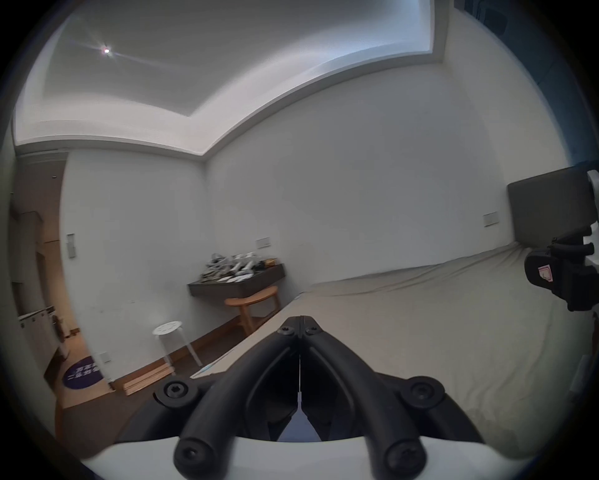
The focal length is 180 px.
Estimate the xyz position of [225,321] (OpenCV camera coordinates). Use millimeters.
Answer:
(-963, 1051, 2023)

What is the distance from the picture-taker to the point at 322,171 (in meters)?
1.496

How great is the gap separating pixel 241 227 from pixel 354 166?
4.530ft

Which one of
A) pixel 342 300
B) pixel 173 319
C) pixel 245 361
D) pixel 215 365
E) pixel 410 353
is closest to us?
pixel 245 361

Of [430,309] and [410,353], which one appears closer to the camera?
[410,353]

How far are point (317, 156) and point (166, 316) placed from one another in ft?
7.213

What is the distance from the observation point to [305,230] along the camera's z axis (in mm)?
1635

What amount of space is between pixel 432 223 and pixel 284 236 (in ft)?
4.408

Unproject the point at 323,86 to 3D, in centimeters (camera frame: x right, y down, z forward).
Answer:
(23.8, -152.4, 130.6)

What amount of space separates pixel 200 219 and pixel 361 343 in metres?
2.196

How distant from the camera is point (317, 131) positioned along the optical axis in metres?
1.459

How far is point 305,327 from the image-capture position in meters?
0.092

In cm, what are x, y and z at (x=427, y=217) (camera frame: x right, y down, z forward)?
(100.8, -18.4, 115.5)

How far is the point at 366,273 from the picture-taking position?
1436mm

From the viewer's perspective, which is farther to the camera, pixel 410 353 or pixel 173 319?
pixel 173 319

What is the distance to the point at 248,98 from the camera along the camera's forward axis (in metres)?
1.537

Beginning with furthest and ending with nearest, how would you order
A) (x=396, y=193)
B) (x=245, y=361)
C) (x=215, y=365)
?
(x=396, y=193)
(x=215, y=365)
(x=245, y=361)

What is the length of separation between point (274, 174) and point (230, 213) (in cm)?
75.8

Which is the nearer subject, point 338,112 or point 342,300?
point 342,300

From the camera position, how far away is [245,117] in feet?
5.311

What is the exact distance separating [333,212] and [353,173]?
386mm

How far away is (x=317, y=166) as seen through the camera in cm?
150.6

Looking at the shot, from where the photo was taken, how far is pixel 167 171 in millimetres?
1687
